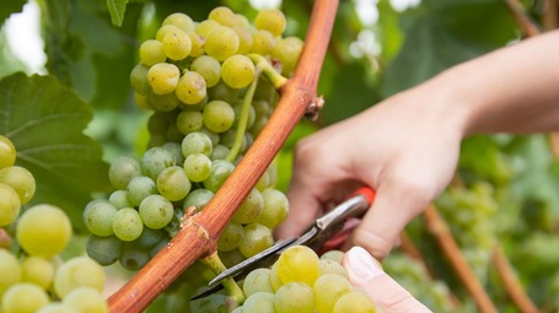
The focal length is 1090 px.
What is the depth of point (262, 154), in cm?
37.3
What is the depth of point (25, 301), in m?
0.28
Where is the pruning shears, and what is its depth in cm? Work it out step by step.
Position in the image: (311, 238)
Edge pixels: (191, 297), (375, 197)
Apparent size = √((375 - 191)² + (297 - 197)²) = 209 px
Real size ≈ 8.2 cm
Depth = focal length · real size / apparent size = 1090 · 8.2 / 209 = 42.8 cm
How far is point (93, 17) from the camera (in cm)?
56.9
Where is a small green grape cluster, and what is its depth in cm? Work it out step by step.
Position in the image: (194, 138)
Edge pixels: (138, 268), (263, 10)
Apparent size = √((263 - 138)² + (268 - 10)²) = 287 px
Real size ≈ 10.2 cm
Depth = focal length · real size / apparent size = 1090 · 10.2 / 287 = 38.7 cm
